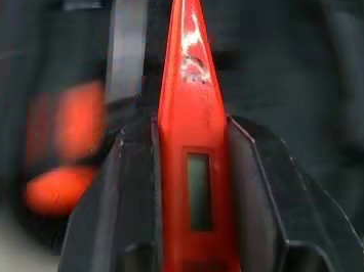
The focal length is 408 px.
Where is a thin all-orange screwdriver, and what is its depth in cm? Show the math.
Pixel: (189, 161)
Edges: (160, 137), (227, 136)
Size in pixels = √((227 - 160)² + (137 - 136)²) = 67 px
True size ≈ 1.5 cm
Distance = focal length · true size / size in pixels = 408 · 1.5 / 67 = 9.1 cm
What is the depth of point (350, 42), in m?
0.152
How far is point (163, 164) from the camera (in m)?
0.085
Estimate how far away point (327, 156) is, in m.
0.143
